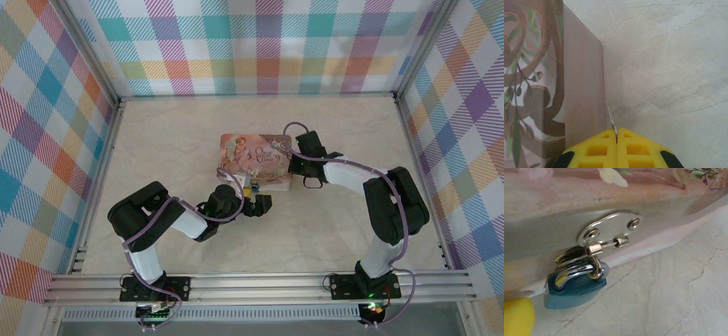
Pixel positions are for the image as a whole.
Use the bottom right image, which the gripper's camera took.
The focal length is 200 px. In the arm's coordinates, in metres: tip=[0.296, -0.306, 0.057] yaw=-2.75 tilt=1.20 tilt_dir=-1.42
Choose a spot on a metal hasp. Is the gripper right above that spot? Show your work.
Metal hasp: pixel (607, 224)
Going straight down, the gripper lands at: (601, 326)
Offset right in the picture ≈ -0.032 m (as if seen from straight overhead; perspective puts the point's pixel right of the landing spot)
Offset up in the picture ≈ 0.010 m
Picture right, in the arm's axes = (cos(yaw), sin(yaw)) = (cos(-2.75), sin(-2.75)) = (-0.924, -0.382)
Picture up, in the arm's axes = (-sin(yaw), cos(yaw)) = (0.382, -0.924)
Move = offset right × picture right + offset up × picture up = -0.032 × (-0.924, -0.382) + 0.010 × (0.382, -0.924) = (0.033, 0.003) m
Target = tip + move = (0.296, -0.306) + (0.033, 0.003) = (0.329, -0.303) m
Length of the move = √(0.033² + 0.003²) = 0.033 m
Lined up (within 0.02 m)? 0.033 ≥ 0.02, so no
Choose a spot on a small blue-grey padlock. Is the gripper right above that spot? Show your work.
Small blue-grey padlock: pixel (574, 288)
Going straight down, the gripper lands at: (601, 326)
Offset right in the picture ≈ -0.029 m
Offset up in the picture ≈ 0.004 m
Picture right, in the arm's axes = (cos(yaw), sin(yaw)) = (cos(-2.75), sin(-2.75)) = (-0.924, -0.382)
Picture up, in the arm's axes = (-sin(yaw), cos(yaw)) = (0.382, -0.924)
Move = offset right × picture right + offset up × picture up = -0.029 × (-0.924, -0.382) + 0.004 × (0.382, -0.924) = (0.028, 0.007) m
Target = tip + move = (0.296, -0.306) + (0.028, 0.007) = (0.324, -0.299) m
Length of the move = √(0.028² + 0.007²) = 0.029 m
Lined up (within 0.02 m)? 0.029 ≥ 0.02, so no
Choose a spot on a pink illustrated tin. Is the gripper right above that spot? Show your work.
Pink illustrated tin: pixel (600, 168)
Going straight down, the gripper lands at: (601, 326)
Offset right in the picture ≈ -0.040 m
Offset up in the picture ≈ 0.021 m
Picture right, in the arm's axes = (cos(yaw), sin(yaw)) = (cos(-2.75), sin(-2.75)) = (-0.924, -0.382)
Picture up, in the arm's axes = (-sin(yaw), cos(yaw)) = (0.382, -0.924)
Move = offset right × picture right + offset up × picture up = -0.040 × (-0.924, -0.382) + 0.021 × (0.382, -0.924) = (0.045, -0.004) m
Target = tip + move = (0.296, -0.306) + (0.045, -0.004) = (0.341, -0.310) m
Length of the move = √(0.045² + (-0.004)²) = 0.045 m
Lined up (within 0.02 m)? 0.045 ≥ 0.02, so no
